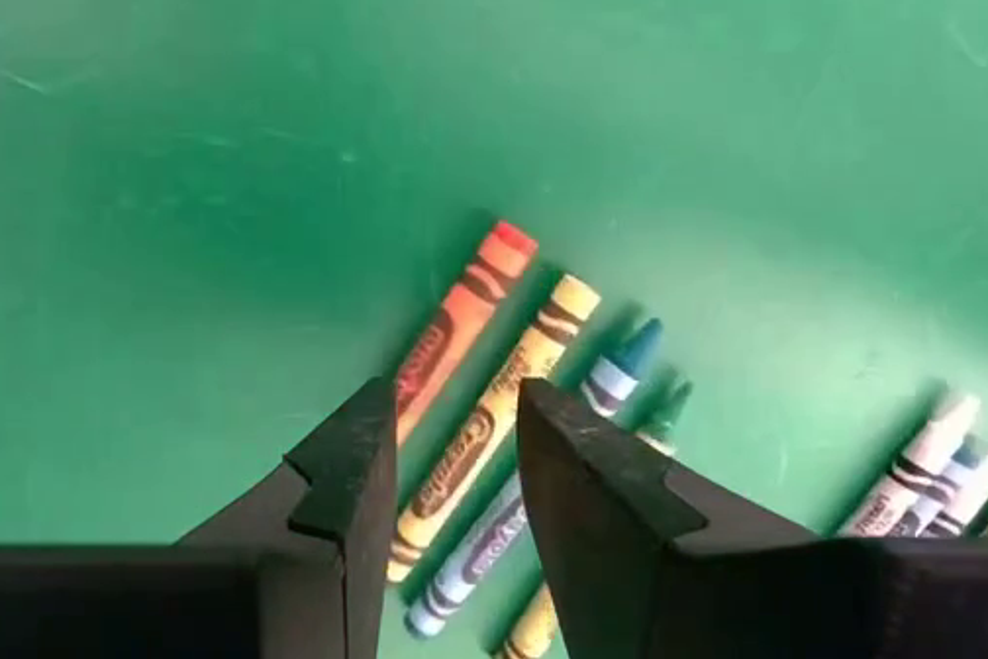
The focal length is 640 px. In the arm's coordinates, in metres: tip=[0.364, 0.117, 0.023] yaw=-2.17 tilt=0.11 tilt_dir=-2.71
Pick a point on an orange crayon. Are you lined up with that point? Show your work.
Orange crayon: pixel (453, 340)
Where the gripper would land: (455, 359)
Offset right in the image ≈ -0.001 m
Offset up in the image ≈ 0.004 m
Image right, in the arm's axes = (cos(yaw), sin(yaw)) = (cos(-2.17), sin(-2.17)) = (-0.564, -0.826)
Image up, in the arm's axes = (-sin(yaw), cos(yaw)) = (0.826, -0.564)
Move = offset right × image right + offset up × image up = -0.001 × (-0.564, -0.826) + 0.004 × (0.826, -0.564) = (0.004, -0.001) m
Goal = tip + move = (0.364, 0.117) + (0.004, -0.001) = (0.368, 0.116) m
Length of the move = √(0.004² + (-0.001)²) = 0.004 m
Lined up (within 0.02 m)? 0.004 < 0.02, so yes
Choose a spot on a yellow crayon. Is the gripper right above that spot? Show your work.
Yellow crayon: pixel (494, 428)
Where the gripper would land: (455, 359)
Offset right in the image ≈ 0.009 m
Offset up in the image ≈ -0.016 m
Image right, in the arm's axes = (cos(yaw), sin(yaw)) = (cos(-2.17), sin(-2.17)) = (-0.564, -0.826)
Image up, in the arm's axes = (-sin(yaw), cos(yaw)) = (0.826, -0.564)
Move = offset right × image right + offset up × image up = 0.009 × (-0.564, -0.826) + (-0.016) × (0.826, -0.564) = (-0.018, 0.002) m
Goal = tip + move = (0.364, 0.117) + (-0.018, 0.002) = (0.346, 0.119) m
Length of the move = √((-0.018)² + 0.002²) = 0.018 m
Lined up (within 0.02 m)? 0.018 < 0.02, so yes
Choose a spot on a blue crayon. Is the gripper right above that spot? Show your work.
Blue crayon: pixel (491, 540)
Where the gripper would land: (455, 359)
Offset right in the image ≈ 0.010 m
Offset up in the image ≈ -0.046 m
Image right, in the arm's axes = (cos(yaw), sin(yaw)) = (cos(-2.17), sin(-2.17)) = (-0.564, -0.826)
Image up, in the arm's axes = (-sin(yaw), cos(yaw)) = (0.826, -0.564)
Move = offset right × image right + offset up × image up = 0.010 × (-0.564, -0.826) + (-0.046) × (0.826, -0.564) = (-0.044, 0.018) m
Goal = tip + move = (0.364, 0.117) + (-0.044, 0.018) = (0.320, 0.135) m
Length of the move = √((-0.044)² + 0.018²) = 0.048 m
Lined up (within 0.02 m)? 0.048 ≥ 0.02, so no
